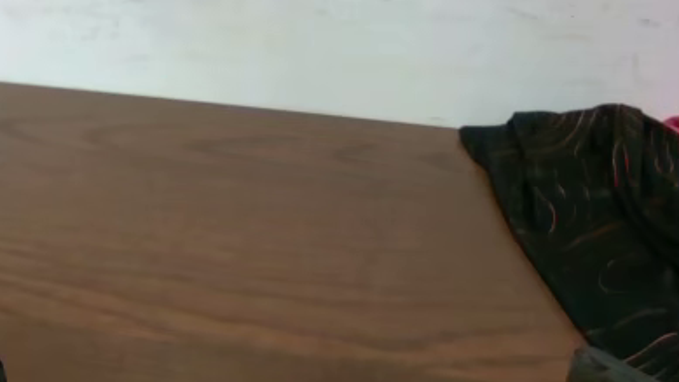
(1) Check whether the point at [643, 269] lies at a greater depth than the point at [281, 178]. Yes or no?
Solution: No
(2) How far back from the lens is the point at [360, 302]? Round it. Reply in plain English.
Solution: 14 inches from the camera.
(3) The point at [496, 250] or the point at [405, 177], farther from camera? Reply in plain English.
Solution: The farther one is the point at [405, 177].
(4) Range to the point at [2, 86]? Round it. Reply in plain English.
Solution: Maybe 23 inches.
